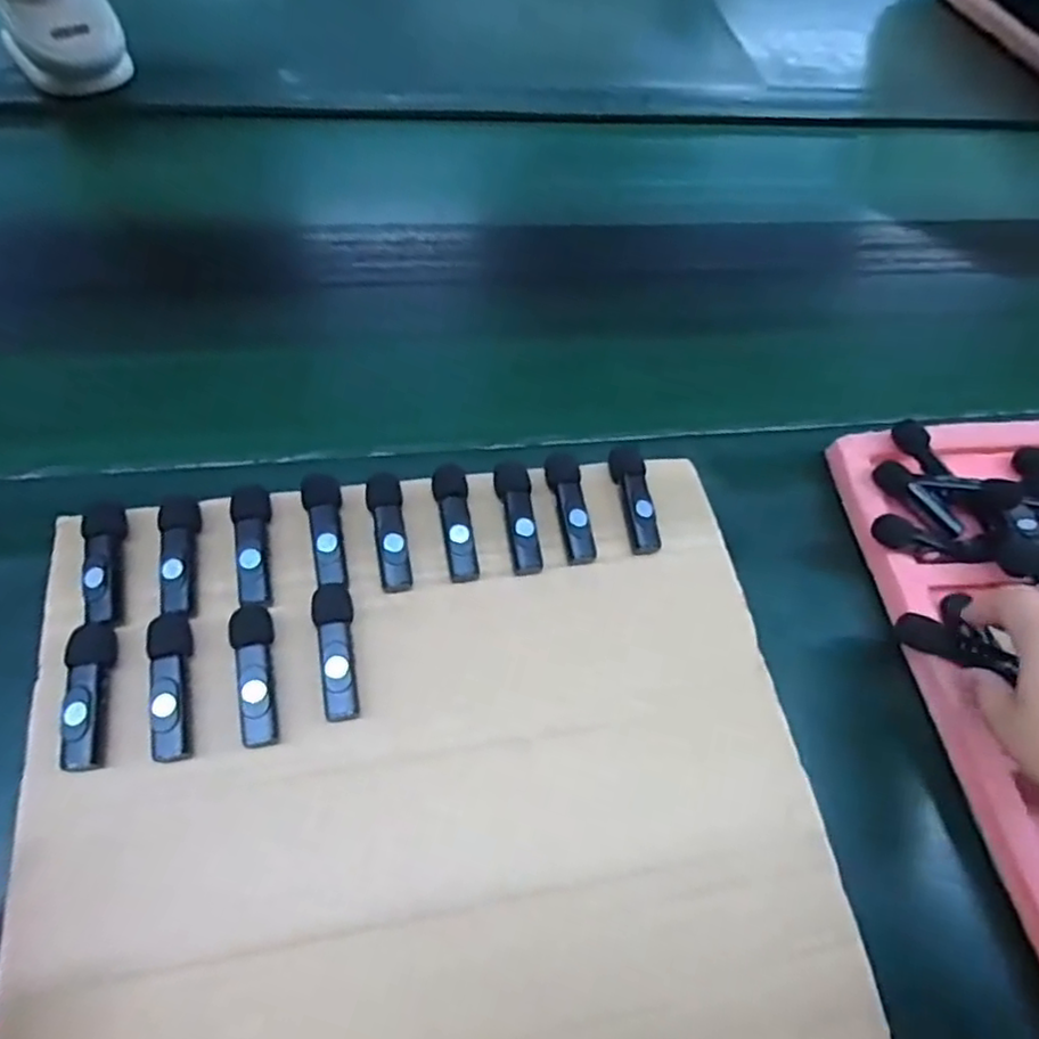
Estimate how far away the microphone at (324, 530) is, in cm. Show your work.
Edge pixels: (318, 474), (327, 585)
True span across the line of sight ≈ 5.8 cm
Apparent span = √((327 - 318)² + (585 - 474)²) = 111 px
Focal length ≈ 720 px
Distance from the camera = focal length · true span / apparent span = 720 · 5.8 / 111 = 37.6 cm
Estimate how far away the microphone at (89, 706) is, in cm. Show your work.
Edge pixels: (94, 623), (76, 771)
True span across the line of sight ≈ 6.7 cm
Apparent span = √((94 - 76)² + (771 - 623)²) = 149 px
Distance from the camera = focal length · true span / apparent span = 720 · 6.7 / 149 = 32.4 cm
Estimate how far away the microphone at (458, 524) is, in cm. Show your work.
Edge pixels: (445, 465), (468, 581)
True span across the line of sight ≈ 6.3 cm
Apparent span = √((468 - 445)² + (581 - 465)²) = 118 px
Distance from the camera = focal length · true span / apparent span = 720 · 6.3 / 118 = 38.4 cm
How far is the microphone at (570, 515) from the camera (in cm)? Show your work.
Edge pixels: (558, 453), (581, 564)
True span across the line of sight ≈ 6.3 cm
Apparent span = √((581 - 558)² + (564 - 453)²) = 113 px
Distance from the camera = focal length · true span / apparent span = 720 · 6.3 / 113 = 40.1 cm
